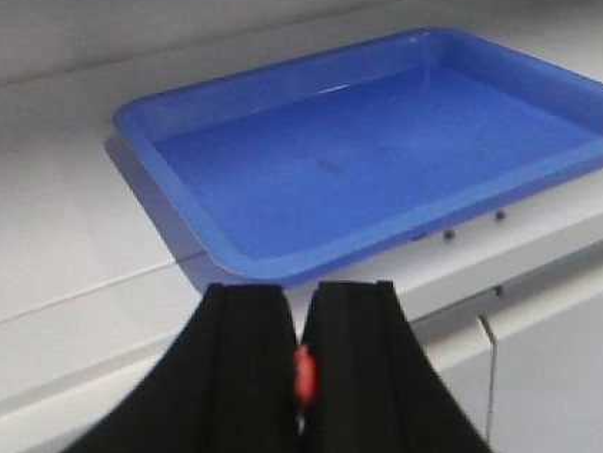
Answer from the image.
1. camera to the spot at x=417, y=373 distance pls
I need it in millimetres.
97 mm or so.
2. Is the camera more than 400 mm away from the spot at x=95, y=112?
Yes.
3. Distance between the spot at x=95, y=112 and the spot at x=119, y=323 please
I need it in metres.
Roughly 0.292 m.
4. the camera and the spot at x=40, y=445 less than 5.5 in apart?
No.
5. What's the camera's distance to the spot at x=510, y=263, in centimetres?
43.5 cm or so.
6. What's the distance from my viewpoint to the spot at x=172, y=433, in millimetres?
Maybe 80 mm.
